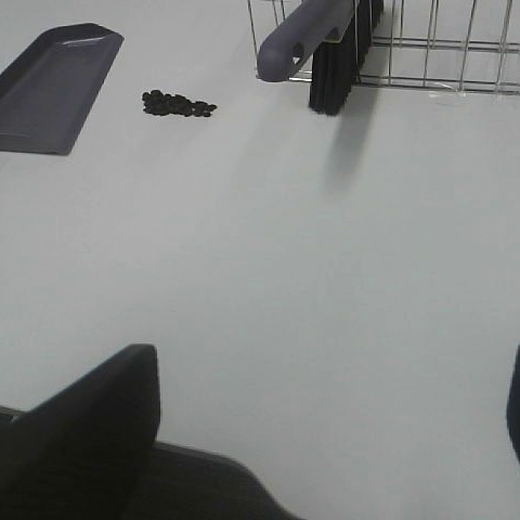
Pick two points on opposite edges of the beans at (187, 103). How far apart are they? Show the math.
Actual span ≈ 7.6 cm
Edges: (143, 102), (213, 104)
Apparent span = √((213 - 143)² + (104 - 102)²) = 70 px
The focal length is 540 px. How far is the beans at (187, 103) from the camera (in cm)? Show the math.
Distance = focal length × actual span / apparent span = 540 × 7.6 / 70 = 58.6 cm
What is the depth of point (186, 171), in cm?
50.7
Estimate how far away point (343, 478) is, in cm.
32.7
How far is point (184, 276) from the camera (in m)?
0.429
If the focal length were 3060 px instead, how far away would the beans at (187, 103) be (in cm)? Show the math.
Distance = focal length × actual span / apparent span = 3060 × 7.6 / 70 = 332.2 cm
